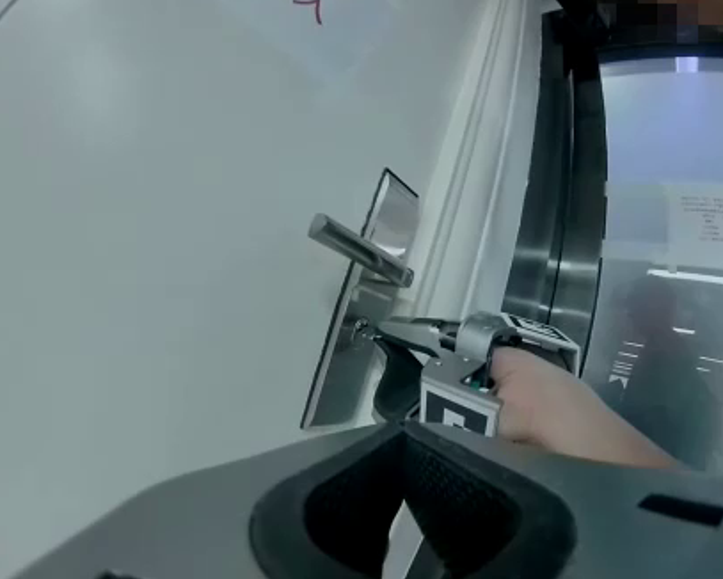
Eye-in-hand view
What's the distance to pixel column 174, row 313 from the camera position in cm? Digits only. 20.6
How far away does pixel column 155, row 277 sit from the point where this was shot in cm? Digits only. 19.4
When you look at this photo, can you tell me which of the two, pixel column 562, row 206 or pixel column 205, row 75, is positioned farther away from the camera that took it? pixel column 562, row 206
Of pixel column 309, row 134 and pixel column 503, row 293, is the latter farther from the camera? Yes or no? yes
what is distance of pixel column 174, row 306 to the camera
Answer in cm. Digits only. 20.6
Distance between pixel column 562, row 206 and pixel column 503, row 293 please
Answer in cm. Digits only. 29.2
